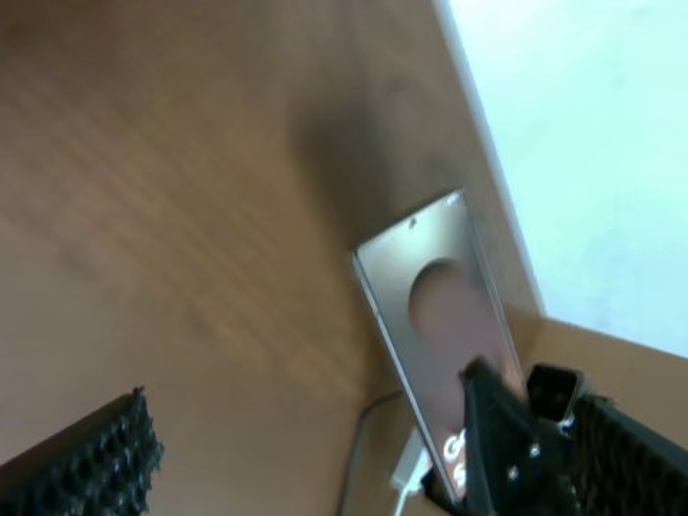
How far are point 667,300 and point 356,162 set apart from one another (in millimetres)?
613

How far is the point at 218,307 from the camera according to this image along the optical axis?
0.312 meters

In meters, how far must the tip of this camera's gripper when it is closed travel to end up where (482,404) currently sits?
0.177

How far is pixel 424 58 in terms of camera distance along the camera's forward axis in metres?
0.422

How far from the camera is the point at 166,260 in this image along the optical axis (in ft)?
0.897

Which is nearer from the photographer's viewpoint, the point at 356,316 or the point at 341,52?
the point at 341,52

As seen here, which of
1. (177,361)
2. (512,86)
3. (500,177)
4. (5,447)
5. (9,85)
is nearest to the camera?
(9,85)

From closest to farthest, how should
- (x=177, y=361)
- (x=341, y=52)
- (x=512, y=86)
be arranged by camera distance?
1. (x=177, y=361)
2. (x=341, y=52)
3. (x=512, y=86)

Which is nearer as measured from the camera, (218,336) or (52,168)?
(52,168)

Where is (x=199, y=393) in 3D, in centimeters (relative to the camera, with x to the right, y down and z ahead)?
(-9.6, 9.0, 31.7)

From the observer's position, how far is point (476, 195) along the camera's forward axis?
585mm

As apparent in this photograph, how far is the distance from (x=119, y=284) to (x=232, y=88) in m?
0.128

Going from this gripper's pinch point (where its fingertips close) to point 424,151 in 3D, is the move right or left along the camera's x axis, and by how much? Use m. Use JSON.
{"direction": "right", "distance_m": 0.076}

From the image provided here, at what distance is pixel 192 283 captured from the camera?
291 mm

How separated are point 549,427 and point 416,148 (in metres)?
0.283

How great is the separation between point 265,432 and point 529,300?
2.252ft

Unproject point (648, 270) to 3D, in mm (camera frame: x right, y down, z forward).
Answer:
(449, 18, 653)

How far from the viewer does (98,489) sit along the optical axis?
0.077 meters

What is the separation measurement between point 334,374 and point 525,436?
0.210m

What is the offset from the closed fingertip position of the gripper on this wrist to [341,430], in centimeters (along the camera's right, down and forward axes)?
(-0.7, 14.1, 37.6)

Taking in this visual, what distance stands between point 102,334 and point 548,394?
281 millimetres

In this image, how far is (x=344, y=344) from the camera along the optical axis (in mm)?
437

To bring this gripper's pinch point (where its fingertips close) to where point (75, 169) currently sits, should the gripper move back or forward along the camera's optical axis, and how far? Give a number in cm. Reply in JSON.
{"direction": "forward", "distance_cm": 13.0}

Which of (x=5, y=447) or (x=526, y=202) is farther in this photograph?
(x=526, y=202)

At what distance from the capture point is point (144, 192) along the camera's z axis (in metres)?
0.254

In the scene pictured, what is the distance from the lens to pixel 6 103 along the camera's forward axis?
0.655 ft

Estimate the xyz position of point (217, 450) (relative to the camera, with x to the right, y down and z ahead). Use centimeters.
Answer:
(-9.1, 13.9, 34.2)
